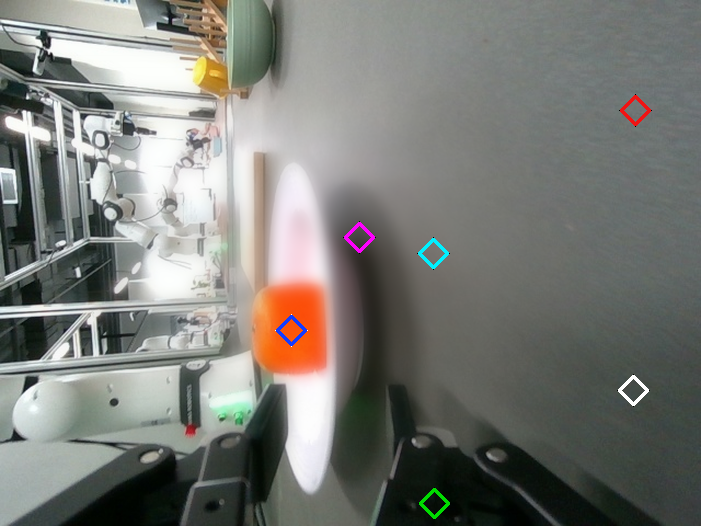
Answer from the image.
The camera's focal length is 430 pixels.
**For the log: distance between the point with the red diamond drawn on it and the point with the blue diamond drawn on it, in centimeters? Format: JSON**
{"answer_cm": 21.7}

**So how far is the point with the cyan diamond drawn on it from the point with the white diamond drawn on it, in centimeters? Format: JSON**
{"answer_cm": 9.5}

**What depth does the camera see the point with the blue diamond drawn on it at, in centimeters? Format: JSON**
{"answer_cm": 27.0}

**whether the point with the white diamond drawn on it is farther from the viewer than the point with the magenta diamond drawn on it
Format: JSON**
{"answer": false}

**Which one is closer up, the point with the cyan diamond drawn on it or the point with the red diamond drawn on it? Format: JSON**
{"answer": "point with the red diamond drawn on it"}

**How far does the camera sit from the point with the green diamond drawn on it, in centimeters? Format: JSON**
{"answer_cm": 8.6}

